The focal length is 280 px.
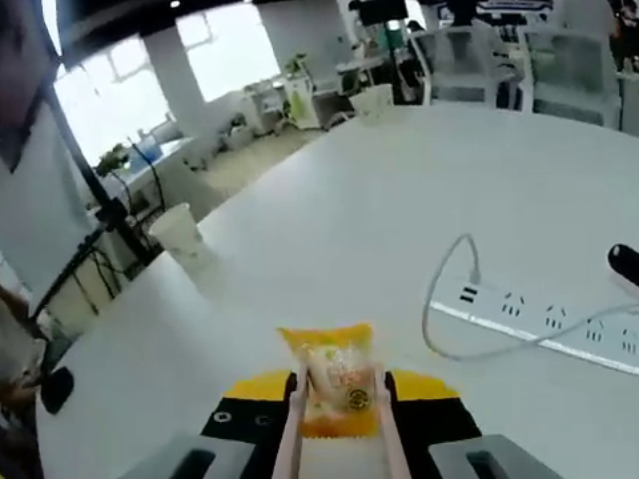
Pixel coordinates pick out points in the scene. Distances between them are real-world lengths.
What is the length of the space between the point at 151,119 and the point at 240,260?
4.393 metres

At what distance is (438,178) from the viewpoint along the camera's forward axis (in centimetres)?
38.7

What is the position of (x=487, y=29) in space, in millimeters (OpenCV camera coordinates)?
(915, -1196, 1040)

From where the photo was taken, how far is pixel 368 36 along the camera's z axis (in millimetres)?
3144

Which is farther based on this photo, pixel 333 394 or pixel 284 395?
pixel 333 394

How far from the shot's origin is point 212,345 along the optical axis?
276 millimetres

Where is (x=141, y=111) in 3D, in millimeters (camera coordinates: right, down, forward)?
(-2739, -1933, 3339)

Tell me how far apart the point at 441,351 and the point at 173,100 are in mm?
4785

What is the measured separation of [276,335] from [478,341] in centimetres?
18.4

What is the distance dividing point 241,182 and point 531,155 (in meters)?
2.811

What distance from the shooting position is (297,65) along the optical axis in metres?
3.056

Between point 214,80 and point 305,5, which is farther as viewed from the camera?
point 305,5

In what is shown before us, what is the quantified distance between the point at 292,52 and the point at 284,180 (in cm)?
543.6

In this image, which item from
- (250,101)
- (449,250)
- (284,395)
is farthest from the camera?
(250,101)

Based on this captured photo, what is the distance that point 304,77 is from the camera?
3.116 meters

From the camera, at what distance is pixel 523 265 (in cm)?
22.2

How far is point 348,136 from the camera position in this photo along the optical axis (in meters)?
0.659

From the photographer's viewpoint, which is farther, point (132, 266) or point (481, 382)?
point (132, 266)

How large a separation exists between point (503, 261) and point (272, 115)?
175.30 inches

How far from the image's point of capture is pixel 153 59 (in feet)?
10.421

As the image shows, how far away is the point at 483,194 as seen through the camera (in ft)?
1.066

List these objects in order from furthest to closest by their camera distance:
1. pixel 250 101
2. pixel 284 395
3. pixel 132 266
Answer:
pixel 250 101
pixel 132 266
pixel 284 395

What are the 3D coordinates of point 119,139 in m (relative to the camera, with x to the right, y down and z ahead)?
(-3.015, -1.482, 3.226)
